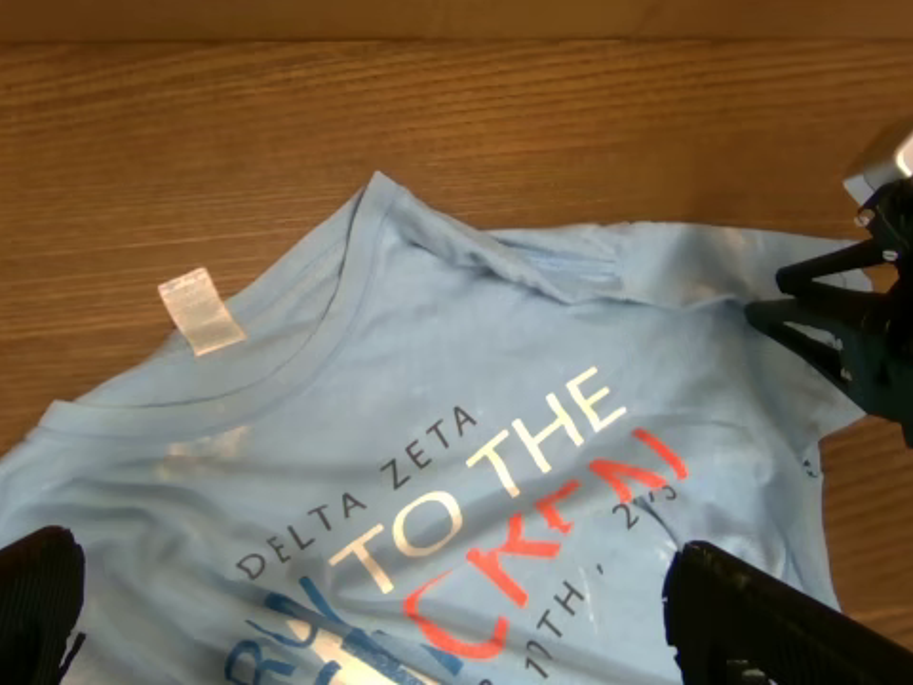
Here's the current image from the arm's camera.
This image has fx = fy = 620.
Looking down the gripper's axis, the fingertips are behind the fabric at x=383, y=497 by 18.1 cm.
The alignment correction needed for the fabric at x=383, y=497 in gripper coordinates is 0.3 cm to the right and 13.9 cm down.
